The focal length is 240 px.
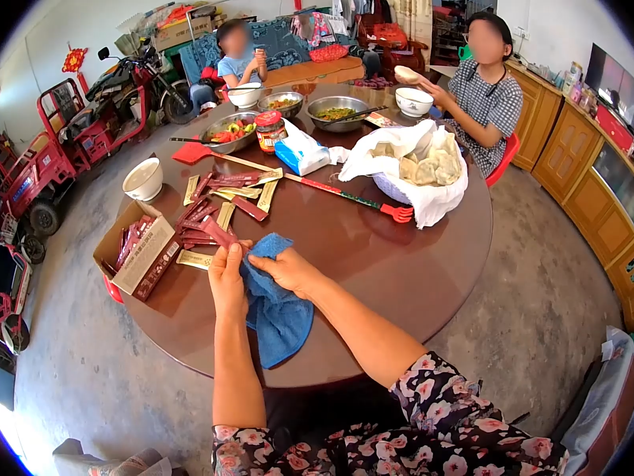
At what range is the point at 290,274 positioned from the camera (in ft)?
1.138

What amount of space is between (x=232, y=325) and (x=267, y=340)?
0.215 feet

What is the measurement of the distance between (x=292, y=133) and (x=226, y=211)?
248mm

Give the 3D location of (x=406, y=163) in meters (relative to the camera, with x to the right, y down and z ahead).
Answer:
(0.202, -0.169, 0.499)

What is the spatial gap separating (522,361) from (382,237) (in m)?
0.921

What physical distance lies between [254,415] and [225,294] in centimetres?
18.5

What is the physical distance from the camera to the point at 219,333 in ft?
1.028

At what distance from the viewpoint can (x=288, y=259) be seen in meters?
0.355

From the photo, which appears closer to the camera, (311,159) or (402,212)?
(402,212)

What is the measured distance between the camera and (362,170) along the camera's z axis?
17.05 inches

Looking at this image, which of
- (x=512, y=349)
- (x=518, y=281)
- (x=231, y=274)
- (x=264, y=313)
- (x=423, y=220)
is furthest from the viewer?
(x=518, y=281)

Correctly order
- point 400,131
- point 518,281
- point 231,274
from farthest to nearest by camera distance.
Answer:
point 518,281 > point 400,131 > point 231,274

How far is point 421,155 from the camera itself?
1.776ft

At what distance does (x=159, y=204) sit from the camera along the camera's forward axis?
0.609 metres

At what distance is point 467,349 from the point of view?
2.589 feet

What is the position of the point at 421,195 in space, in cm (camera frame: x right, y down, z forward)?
(18.2, -7.4, 38.9)

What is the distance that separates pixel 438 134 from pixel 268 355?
587mm

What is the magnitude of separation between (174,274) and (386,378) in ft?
1.574

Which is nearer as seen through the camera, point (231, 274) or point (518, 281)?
point (231, 274)

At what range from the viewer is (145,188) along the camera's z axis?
54.0 centimetres

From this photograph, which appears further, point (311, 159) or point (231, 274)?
point (311, 159)

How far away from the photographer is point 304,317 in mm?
378

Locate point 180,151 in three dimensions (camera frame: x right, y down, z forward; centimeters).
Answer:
(-46.5, -29.5, 69.5)
